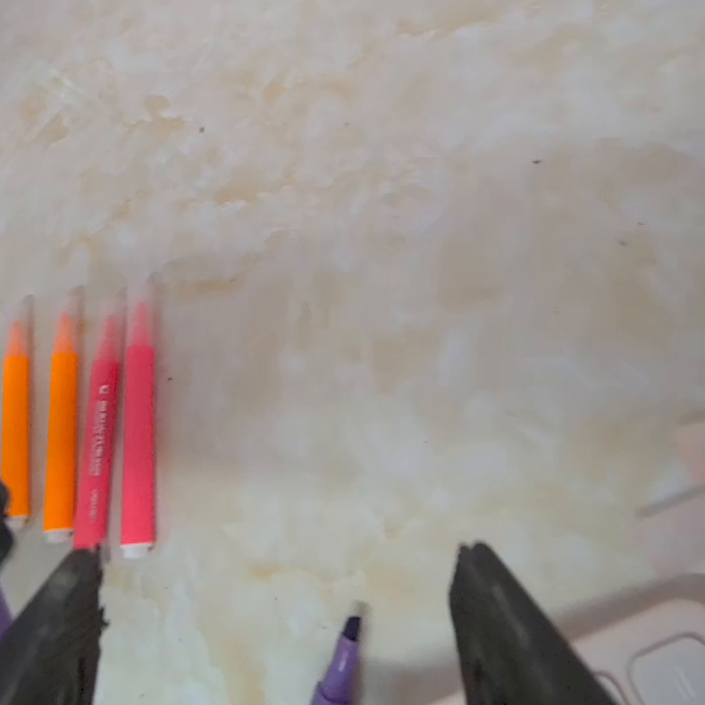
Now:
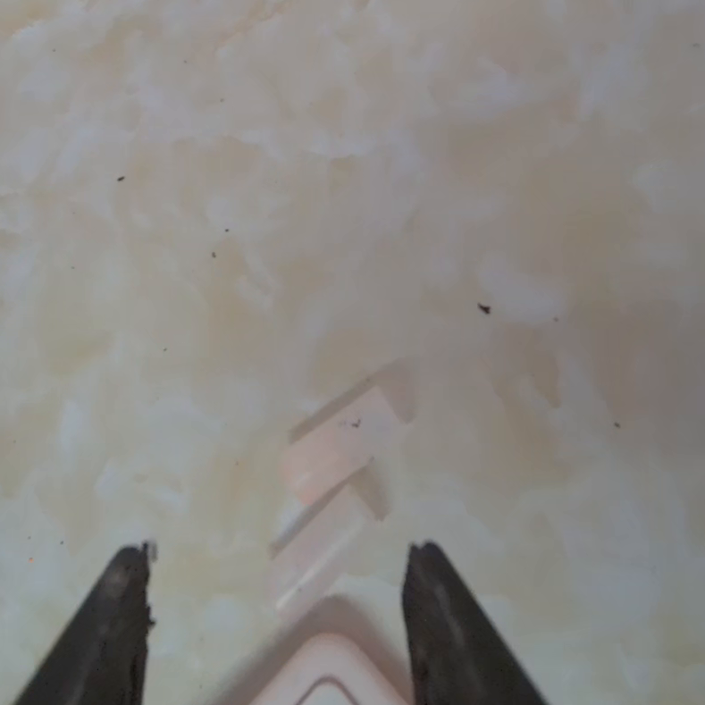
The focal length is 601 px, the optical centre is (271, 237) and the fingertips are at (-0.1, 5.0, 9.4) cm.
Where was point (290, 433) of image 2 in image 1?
[680, 416]
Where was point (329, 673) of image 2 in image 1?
[695, 632]
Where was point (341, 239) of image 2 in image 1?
out of view
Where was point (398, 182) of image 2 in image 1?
out of view
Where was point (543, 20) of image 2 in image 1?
out of view
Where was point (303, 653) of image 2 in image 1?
[664, 608]
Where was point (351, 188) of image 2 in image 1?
out of view
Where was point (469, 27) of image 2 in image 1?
out of view
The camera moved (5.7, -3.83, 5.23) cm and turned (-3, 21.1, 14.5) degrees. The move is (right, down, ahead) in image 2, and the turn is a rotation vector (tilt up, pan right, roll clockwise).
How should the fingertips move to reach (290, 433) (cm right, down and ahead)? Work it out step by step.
In image 1: (680, 416)
Lens distortion: small
Without the rotation = (680, 416) rotated by (3, -21.1, -14.5) degrees = (432, 292)
Disparity in x = 432 - 290 = 142 px
Pixels from centre = 432 - 271 = 161 px
Depth = (focal length * move right - pixels from centre * move ahead) / disparity = (601 * 5.7 - 161 * 5.23) / 142 = (3425.7 - 842.03) / 142 = 2583.67 / 142 = 18.2 cm
Right of the camera: about 0.6 cm
Down from the camera: about 5.5 cm
From the fingertips = (right, down, depth) - fingertips = (0.6, 5.5, 18.2) - (-0.1, 5.0, 9.4) = (0.7, 0.5, 8.8) cm
Between the fingers? no
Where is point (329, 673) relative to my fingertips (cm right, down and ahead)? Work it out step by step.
In image 1: (695, 632)
Lens distortion: small
Without the rotation = (695, 632) rotated by (3, -21.1, -14.5) degrees = (478, 456)
Disparity in y = 456 - 673 = -217 px
Pixels from centre = 456 - 237 = 219 px
Depth = (focal length * move down - pixels from centre * move ahead) / disparity = (601 * (-3.83) - 219 * 5.23) / (-217) = (-2301.83 - 1145.37) / (-217) = -3447.2 / (-217) = 15.9 cm
Right of the camera: about 1.5 cm
Down from the camera: about 10.8 cm
From the fingertips = (right, down, depth) - fingertips = (1.5, 10.8, 15.9) - (-0.1, 5.0, 9.4) = (1.6, 5.8, 6.5) cm
Between the fingers? no
